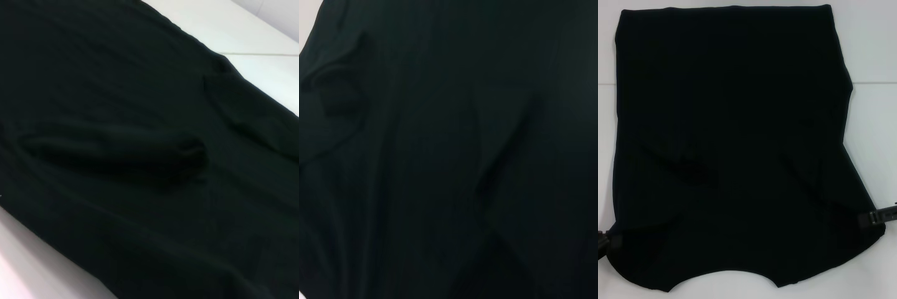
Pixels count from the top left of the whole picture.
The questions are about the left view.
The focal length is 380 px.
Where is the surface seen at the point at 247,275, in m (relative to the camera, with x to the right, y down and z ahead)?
(0.070, 0.090, 0.271)

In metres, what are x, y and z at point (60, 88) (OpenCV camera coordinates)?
(-0.089, -0.061, 0.384)

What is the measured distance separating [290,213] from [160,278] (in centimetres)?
16.6

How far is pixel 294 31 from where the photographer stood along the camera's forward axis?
952 mm

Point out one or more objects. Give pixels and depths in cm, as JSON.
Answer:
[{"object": "shirt", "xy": [151, 124], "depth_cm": 38.8}]

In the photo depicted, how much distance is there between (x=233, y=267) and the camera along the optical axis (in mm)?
268

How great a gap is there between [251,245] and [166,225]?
7.2 cm

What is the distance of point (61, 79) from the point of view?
39.9 centimetres

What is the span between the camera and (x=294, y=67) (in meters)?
0.75

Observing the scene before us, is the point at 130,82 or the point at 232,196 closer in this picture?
the point at 232,196

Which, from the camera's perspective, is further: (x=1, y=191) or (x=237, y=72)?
(x=237, y=72)

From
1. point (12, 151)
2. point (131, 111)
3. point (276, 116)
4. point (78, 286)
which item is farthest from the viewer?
point (276, 116)

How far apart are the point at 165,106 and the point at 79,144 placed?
0.486 ft

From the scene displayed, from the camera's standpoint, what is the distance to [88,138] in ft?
1.05

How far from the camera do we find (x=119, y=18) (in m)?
0.61

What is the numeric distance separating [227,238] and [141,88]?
8.59 inches

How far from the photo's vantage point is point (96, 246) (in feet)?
0.80

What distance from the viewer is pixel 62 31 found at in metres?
0.49
